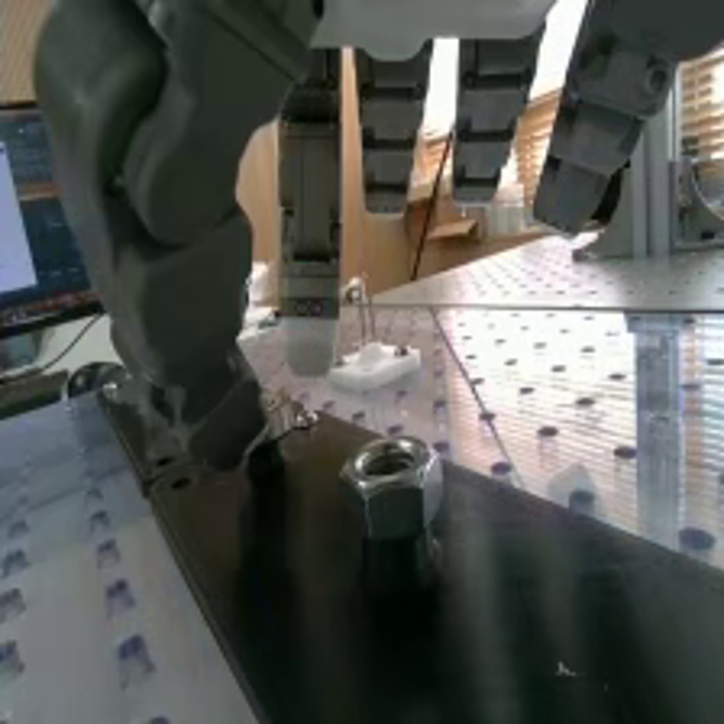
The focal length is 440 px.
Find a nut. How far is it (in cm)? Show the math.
Position in the image: (395, 486)
Endpoints: (347, 488), (441, 488)
Apparent size = 441 − 347 = 94 px
Real size ≈ 1.9 cm
Distance = focal length × real size ÷ apparent size = 440 × 1.9 ÷ 94 = 8.9 cm
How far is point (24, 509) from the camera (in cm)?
17.8
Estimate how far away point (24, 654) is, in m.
0.10
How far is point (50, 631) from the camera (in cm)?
10.8
